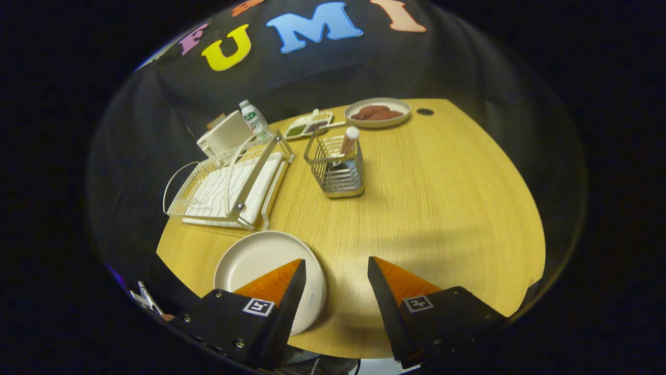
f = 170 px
**Question:** What distance separates the worktop located at (443, 208) from the camera? A rough figure will do. Don't use digits.
**Answer:** Twenty-two centimetres

**Question:** In terms of depth, which comes first from the camera: point (202, 148) or point (427, 148)?
**Answer:** Point (427, 148)

**Question:** Checking: how far is the worktop located at (443, 208) from point (427, 148)? A rough figure will do. Don't use digits.
**Answer:** Sixteen centimetres

